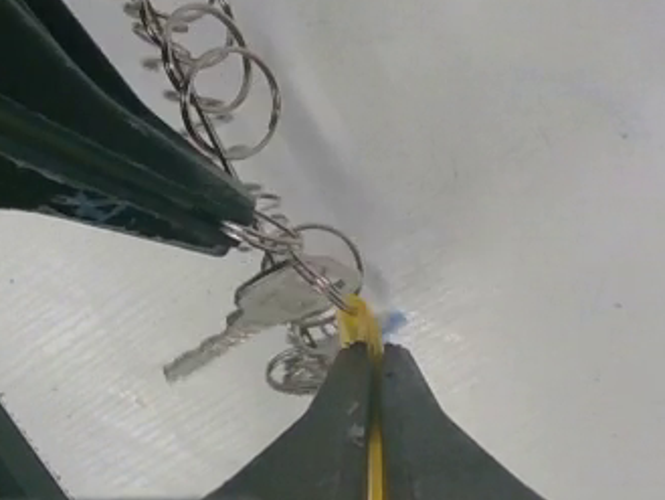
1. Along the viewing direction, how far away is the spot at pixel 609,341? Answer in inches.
Close to 14.8 in.
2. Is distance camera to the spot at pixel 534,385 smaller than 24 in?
yes
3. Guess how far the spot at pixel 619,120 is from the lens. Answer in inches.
That's 14.4 in.
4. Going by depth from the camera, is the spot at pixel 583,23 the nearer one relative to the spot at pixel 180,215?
no
